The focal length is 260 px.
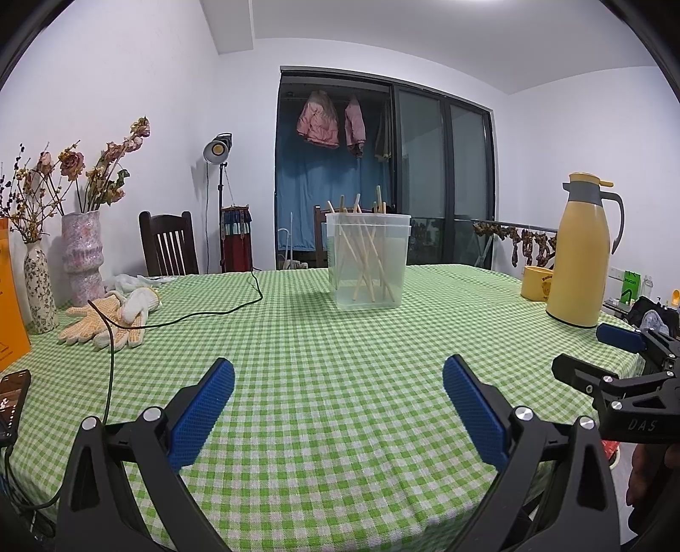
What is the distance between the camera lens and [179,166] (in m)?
1.287

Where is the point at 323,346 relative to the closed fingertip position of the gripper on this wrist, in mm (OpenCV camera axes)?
(-18, 47, 215)

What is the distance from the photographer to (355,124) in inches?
94.84

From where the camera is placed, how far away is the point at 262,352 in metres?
0.322

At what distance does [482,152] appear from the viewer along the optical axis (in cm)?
232.7

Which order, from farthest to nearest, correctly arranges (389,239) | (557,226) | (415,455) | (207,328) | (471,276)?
(557,226) → (471,276) → (389,239) → (207,328) → (415,455)

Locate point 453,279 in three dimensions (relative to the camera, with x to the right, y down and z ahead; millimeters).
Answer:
(346, -20, 724)

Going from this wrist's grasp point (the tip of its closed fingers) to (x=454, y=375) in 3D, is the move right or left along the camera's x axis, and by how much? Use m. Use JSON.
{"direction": "right", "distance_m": 0.051}

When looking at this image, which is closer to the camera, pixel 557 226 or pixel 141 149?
pixel 141 149

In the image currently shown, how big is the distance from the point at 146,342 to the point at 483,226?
2.522m

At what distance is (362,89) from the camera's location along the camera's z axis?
2196 mm

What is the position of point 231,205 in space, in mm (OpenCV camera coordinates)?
(-804, -614, 1819)

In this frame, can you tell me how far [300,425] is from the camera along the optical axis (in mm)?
201

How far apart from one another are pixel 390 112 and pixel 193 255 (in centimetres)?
227.6

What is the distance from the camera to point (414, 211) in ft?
7.948

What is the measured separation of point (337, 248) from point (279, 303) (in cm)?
16.5

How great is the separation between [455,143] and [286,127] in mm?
2022

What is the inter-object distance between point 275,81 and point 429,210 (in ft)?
6.339

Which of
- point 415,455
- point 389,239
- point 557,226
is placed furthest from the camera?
point 557,226

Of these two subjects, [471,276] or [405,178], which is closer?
[471,276]

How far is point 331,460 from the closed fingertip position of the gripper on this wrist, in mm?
101

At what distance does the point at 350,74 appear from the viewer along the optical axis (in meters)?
1.837

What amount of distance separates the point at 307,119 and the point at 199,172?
1407mm

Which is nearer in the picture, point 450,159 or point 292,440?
point 292,440

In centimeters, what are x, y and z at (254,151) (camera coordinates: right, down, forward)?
(-66.3, -108.2, 182.4)

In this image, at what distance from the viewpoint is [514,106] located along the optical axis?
2.012 m

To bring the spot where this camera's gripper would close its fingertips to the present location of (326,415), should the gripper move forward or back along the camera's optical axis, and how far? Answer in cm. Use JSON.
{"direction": "forward", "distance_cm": 8.4}
